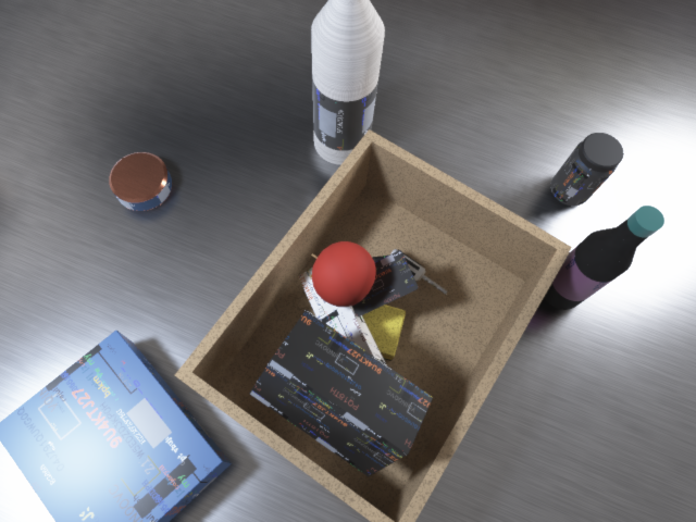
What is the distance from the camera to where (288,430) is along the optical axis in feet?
2.347

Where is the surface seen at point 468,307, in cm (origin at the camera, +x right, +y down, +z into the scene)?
(16.8, 6.5, 78.8)

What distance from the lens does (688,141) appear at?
35.83 inches

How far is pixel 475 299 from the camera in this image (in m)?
0.792

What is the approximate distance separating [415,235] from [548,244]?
19.5cm

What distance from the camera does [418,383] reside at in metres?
0.745

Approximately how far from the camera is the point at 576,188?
0.809 meters

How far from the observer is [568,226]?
845 millimetres

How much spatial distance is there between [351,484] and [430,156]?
496 millimetres

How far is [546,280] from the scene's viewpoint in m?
0.682

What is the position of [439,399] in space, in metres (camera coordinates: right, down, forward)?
(0.121, 0.182, 0.738)

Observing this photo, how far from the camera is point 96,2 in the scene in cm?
97.1

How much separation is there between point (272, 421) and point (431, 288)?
0.284m

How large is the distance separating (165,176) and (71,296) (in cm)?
21.5

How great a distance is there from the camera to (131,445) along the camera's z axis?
0.638 metres

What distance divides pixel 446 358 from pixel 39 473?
51.3cm

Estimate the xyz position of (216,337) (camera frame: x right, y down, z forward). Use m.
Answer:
(-0.150, 0.088, 0.638)

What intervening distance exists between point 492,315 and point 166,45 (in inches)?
27.31
